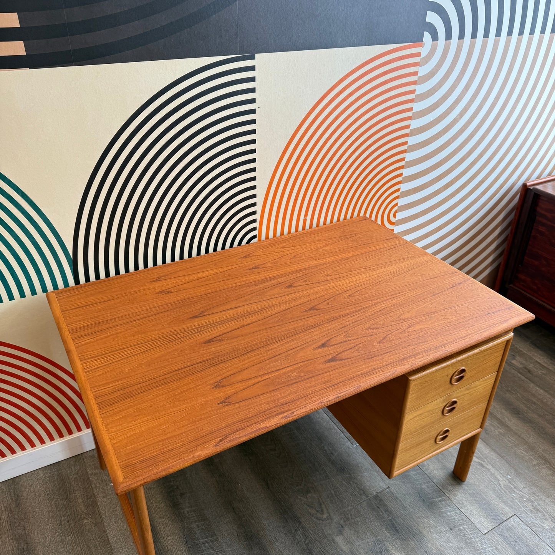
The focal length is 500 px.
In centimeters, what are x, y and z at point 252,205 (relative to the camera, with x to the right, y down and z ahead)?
(-9, -26, 179)

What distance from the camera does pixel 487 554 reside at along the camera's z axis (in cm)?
151

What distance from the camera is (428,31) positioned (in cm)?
181

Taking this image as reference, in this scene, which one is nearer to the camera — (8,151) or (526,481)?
(8,151)

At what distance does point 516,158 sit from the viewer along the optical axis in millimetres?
2391

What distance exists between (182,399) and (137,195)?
0.73m

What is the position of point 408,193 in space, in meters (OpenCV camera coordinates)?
(0.56, -0.36, 2.13)

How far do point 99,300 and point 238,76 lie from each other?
2.62 feet

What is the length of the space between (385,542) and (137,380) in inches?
37.0

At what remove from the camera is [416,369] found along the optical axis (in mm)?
1304

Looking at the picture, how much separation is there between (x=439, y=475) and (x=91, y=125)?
159cm

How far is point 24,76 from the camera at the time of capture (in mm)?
1285

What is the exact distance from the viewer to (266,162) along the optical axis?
1745mm

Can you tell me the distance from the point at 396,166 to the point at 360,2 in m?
0.64

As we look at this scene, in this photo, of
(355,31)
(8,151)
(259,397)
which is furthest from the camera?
(355,31)

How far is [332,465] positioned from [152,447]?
3.10 feet

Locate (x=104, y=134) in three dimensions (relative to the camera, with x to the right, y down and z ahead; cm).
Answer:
(-50, -41, 145)

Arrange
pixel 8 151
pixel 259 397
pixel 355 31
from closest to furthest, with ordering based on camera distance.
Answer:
pixel 259 397, pixel 8 151, pixel 355 31

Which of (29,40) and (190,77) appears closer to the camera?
(29,40)

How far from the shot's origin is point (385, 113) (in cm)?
189

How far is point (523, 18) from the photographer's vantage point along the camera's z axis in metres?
2.02

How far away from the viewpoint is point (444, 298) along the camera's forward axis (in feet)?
4.85
